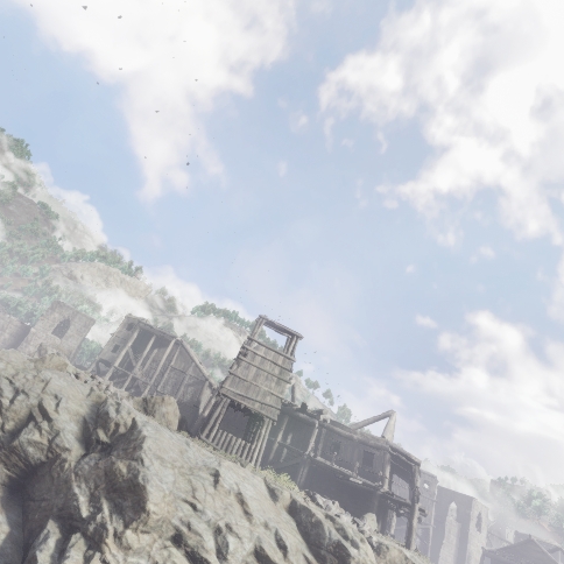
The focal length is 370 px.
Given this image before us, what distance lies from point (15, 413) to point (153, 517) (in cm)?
668

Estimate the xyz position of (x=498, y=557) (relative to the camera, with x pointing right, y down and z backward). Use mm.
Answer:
(25978, 33443, -50120)

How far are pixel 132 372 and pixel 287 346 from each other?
2084cm

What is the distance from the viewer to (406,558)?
57.5 ft

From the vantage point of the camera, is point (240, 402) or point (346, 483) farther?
point (346, 483)

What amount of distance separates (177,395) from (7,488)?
92.4 feet

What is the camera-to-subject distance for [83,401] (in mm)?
15131

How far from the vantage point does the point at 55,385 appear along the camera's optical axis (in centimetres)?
1490

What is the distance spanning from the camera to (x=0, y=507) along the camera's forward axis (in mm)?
12155

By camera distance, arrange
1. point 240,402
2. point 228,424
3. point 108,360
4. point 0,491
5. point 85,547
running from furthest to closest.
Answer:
point 108,360 > point 228,424 > point 240,402 > point 0,491 > point 85,547

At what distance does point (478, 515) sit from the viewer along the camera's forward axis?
68.0 metres

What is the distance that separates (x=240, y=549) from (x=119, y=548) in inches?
155

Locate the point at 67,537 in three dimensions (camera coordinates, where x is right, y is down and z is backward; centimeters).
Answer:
(-635, 749, -1116)

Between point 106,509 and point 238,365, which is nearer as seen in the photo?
point 106,509

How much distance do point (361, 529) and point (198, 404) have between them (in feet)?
82.2

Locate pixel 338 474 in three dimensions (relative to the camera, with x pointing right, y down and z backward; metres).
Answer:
(3.48, 12.37, -25.33)

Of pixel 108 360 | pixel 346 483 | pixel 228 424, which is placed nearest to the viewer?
pixel 346 483

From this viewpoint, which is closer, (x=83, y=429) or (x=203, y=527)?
(x=203, y=527)

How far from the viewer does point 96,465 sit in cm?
1252

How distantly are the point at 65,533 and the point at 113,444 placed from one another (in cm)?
281

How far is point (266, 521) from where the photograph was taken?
14119 millimetres

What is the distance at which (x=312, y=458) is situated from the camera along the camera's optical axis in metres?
26.5

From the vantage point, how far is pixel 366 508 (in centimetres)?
2636
